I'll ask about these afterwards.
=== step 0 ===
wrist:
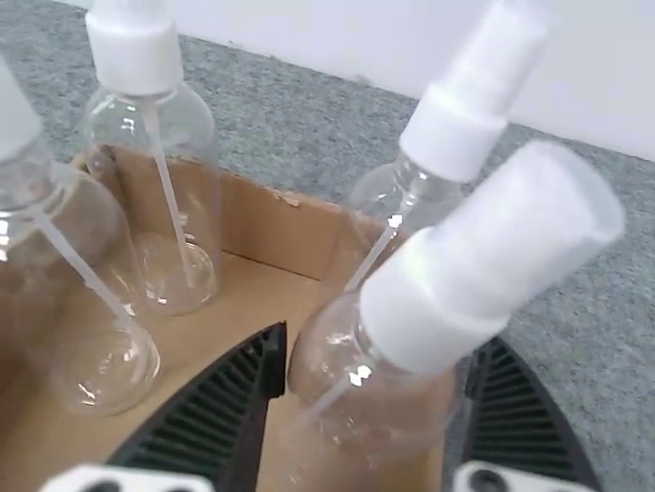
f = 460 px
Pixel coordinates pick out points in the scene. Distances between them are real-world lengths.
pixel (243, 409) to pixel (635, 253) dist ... 278 mm
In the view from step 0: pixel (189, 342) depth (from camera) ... 207 mm
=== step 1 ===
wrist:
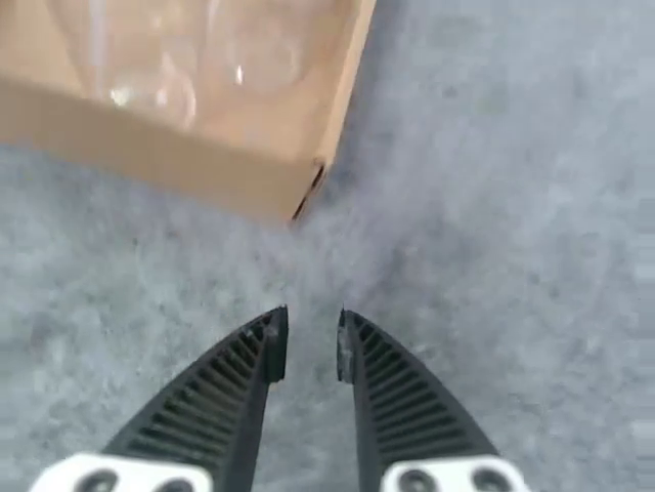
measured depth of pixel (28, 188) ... 171 mm
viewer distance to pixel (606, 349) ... 208 mm
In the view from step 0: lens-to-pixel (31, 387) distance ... 183 mm
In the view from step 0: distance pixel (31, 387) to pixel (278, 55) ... 273 mm
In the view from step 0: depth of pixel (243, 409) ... 100 mm
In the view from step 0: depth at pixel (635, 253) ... 286 mm
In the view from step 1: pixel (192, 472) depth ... 79 mm
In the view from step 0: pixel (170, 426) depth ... 90 mm
